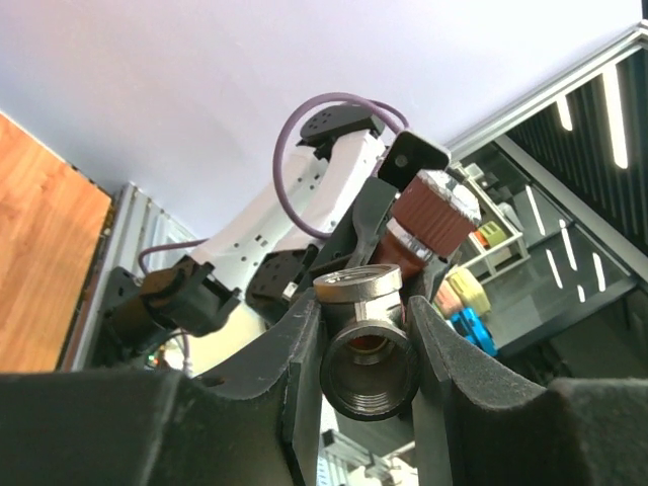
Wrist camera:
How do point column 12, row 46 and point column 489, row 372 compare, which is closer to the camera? Between point column 12, row 46 and point column 489, row 372, the one that comes first in depth is point column 489, row 372.
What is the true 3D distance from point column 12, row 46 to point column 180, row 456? The Euclidean distance from point column 12, row 46 to point column 180, row 456 measures 30.5 inches.
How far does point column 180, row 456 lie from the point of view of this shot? Point column 180, row 456 appears at a camera distance of 1.2 inches.
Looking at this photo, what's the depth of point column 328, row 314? The camera's distance to point column 328, row 314 comes out to 5.1 inches.
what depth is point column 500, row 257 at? The camera sees point column 500, row 257 at a depth of 175.5 inches.
